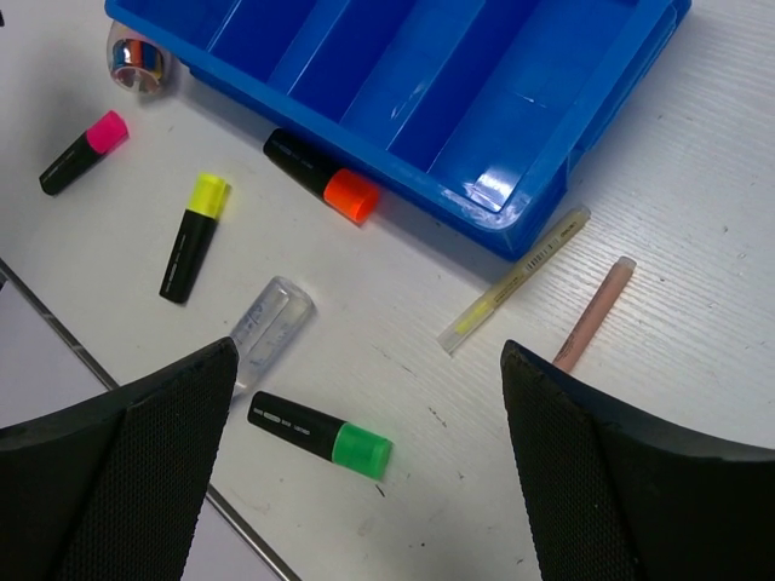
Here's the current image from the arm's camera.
> How far is the green highlighter seen at <332, 438> from me, looking through this camera? I need it in cm. Leave out the unit.
30.1
> How far are the green highlighter seen at <332, 438> and the orange-capped highlighter seen at <345, 190> from each other? I need it in cm. Leave out the unit.
16.5
> open gripper how much for the green highlighter seen at <332, 438>? I need it in cm. Leave out the unit.
2.6
